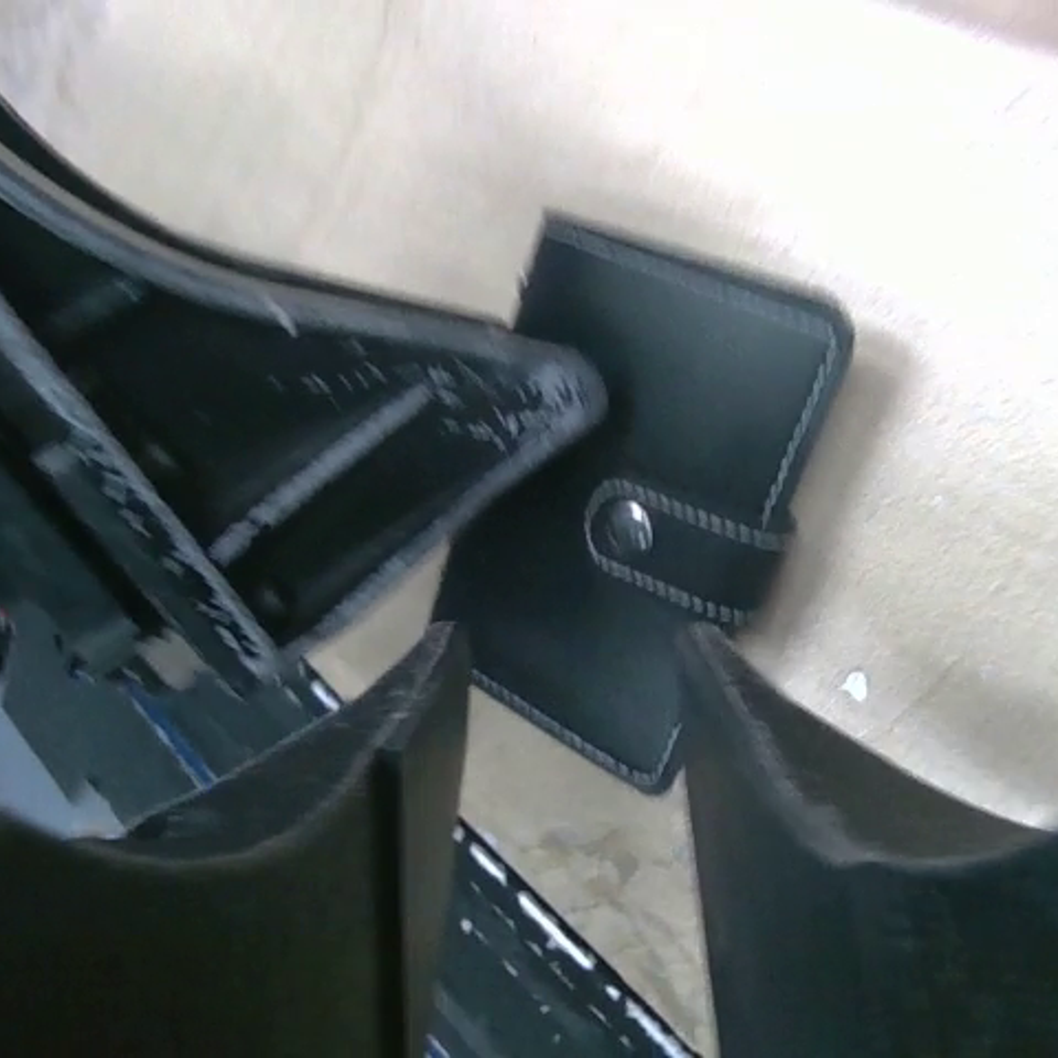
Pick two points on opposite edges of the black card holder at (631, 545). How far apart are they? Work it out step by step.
Real span ≈ 10.5 cm
Edges: (555, 735), (705, 265)
Apparent span = √((705 − 555)² + (735 − 265)²) = 493 px
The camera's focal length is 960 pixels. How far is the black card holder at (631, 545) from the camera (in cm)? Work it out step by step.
Depth = focal length × real span / apparent span = 960 × 10.5 / 493 = 20.4 cm
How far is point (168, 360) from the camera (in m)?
0.148
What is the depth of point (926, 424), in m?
0.179
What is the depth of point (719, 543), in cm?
18.6
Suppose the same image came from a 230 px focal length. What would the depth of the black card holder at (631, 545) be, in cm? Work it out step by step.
Depth = focal length × real span / apparent span = 230 × 10.5 / 493 = 4.9 cm
